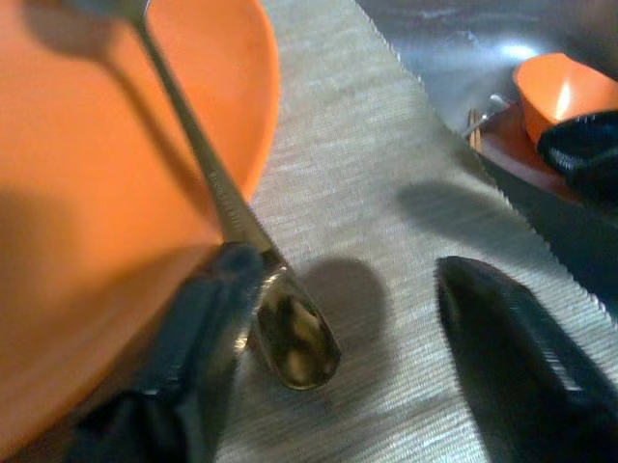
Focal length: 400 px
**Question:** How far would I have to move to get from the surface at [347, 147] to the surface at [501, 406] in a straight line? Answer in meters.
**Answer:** They're about 0.111 meters apart.

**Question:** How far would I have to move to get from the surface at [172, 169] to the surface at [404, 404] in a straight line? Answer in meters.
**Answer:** They're about 0.103 meters apart.

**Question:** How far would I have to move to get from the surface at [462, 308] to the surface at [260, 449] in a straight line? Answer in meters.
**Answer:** They're about 0.062 meters apart.

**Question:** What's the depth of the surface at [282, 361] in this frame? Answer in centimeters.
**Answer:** 10.8 centimeters, roughly.

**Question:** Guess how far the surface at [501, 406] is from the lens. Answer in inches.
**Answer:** 2.8 inches, roughly.

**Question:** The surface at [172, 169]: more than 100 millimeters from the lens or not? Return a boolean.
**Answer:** true

